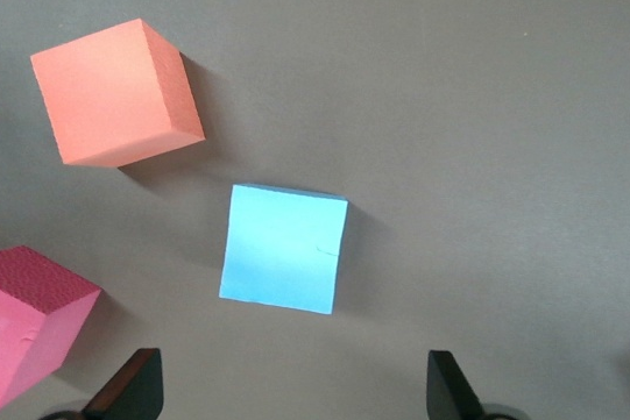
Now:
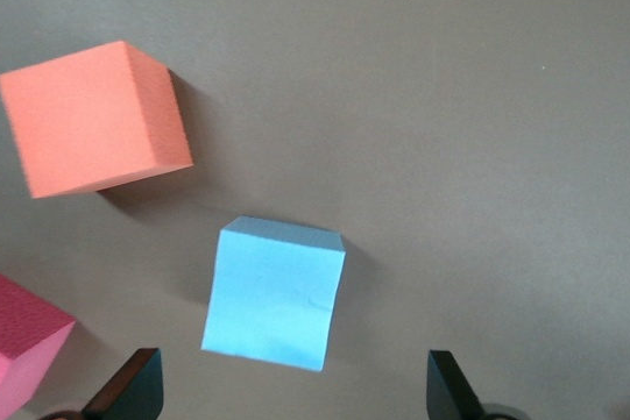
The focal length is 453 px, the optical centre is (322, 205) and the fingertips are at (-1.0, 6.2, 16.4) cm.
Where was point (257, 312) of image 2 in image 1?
[269, 261]
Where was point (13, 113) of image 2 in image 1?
[44, 88]
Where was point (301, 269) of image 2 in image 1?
[307, 218]
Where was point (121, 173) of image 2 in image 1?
[142, 138]
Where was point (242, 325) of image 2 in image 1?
[256, 273]
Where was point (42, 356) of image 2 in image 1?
[73, 318]
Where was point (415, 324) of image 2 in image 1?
[417, 278]
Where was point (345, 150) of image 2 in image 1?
[344, 119]
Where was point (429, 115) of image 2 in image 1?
[421, 83]
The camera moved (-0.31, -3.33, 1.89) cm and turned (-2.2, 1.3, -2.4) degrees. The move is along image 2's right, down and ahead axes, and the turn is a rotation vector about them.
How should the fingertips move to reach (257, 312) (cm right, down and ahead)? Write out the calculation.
Same point in image 1: (269, 261)
Lens distortion: small
With the camera's turn undone = (269, 261) rotated by (2.2, -1.3, 2.4) degrees = (257, 241)
Disparity in y = 241 − 312 = -71 px
Pixels from centre = 241 − 205 = 36 px
Depth = (focal length × move down − pixels from centre × move ahead) ÷ disparity = (453 × (-3.33) − 36 × 1.89) ÷ (-71) = (-1508.49 − 68.04) ÷ (-71) = -1576.53 ÷ (-71) = 22.2 cm
Right of the camera = (x − centre x) × depth ÷ focal length = (257 − 322) × 22.2 ÷ 453 = -3.2 cm
Down from the camera = (y − centre y) × depth ÷ focal length = (312 − 205) × 22.2 ÷ 453 = 5.2 cm
Offset = (right, down, depth) − fingertips = (-3.2, 5.2, 22.2) − (-1.0, 6.2, 16.4) = (-2.2, -1.0, 5.8) cm
Between the fingers? no
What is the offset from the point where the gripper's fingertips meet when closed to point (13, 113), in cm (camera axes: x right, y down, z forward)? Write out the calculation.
Same point in image 1: (44, 88)
Lens distortion: small
With the camera's turn undone = (44, 88) rotated by (2.2, -1.3, 2.4) degrees = (32, 55)
Disparity in y = 55 − 113 = -58 px
Pixels from centre = 55 − 205 = -150 px
Depth = (focal length × move down − pixels from centre × move ahead) ÷ disparity = (453 × (-3.33) − (-150) × 1.89) ÷ (-58) = (-1508.49 − (-283.5)) ÷ (-58) = -1224.99 ÷ (-58) = 21.1 cm
Right of the camera ≈ -14.6 cm
Down from the camera ≈ -4.4 cm
Offset = (right, down, depth) − fingertips = (-14.6, -4.4, 21.1) − (-1.0, 6.2, 16.4) = (-13.6, -10.6, 4.7) cm
Between the fingers? no
